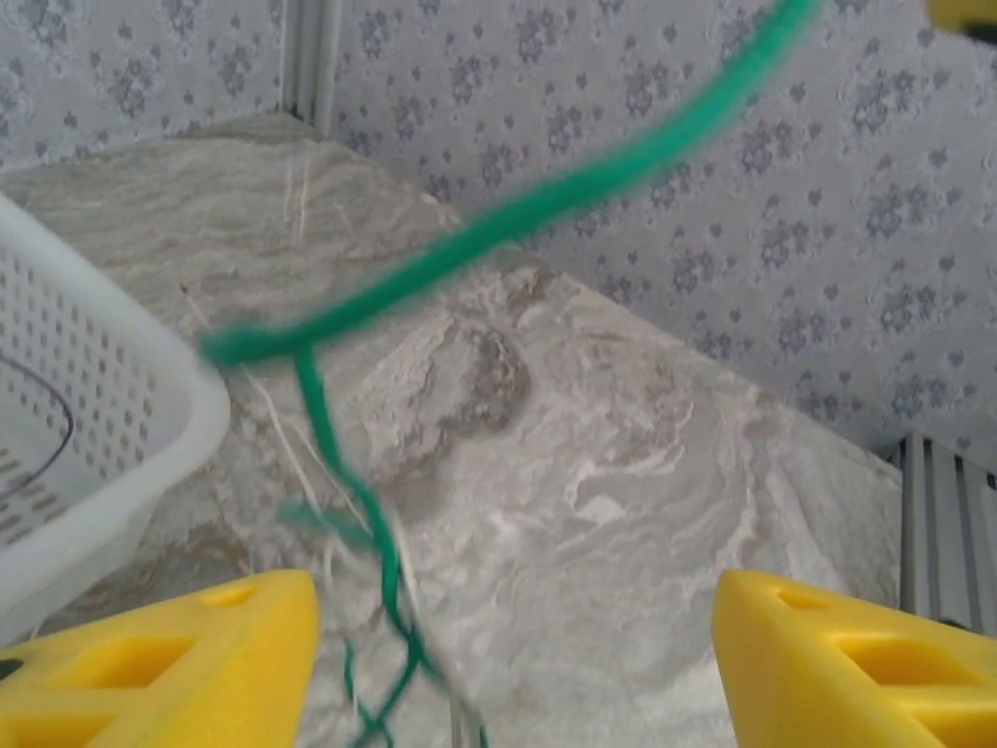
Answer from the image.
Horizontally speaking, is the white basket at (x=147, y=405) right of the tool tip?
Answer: No.
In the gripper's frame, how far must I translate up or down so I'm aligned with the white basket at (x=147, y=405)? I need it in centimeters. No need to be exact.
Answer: Down by 5 cm.
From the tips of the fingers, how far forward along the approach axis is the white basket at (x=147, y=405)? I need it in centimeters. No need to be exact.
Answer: 16 cm.
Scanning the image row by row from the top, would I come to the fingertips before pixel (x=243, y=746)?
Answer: Yes.
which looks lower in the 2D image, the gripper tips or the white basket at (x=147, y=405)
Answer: The gripper tips.
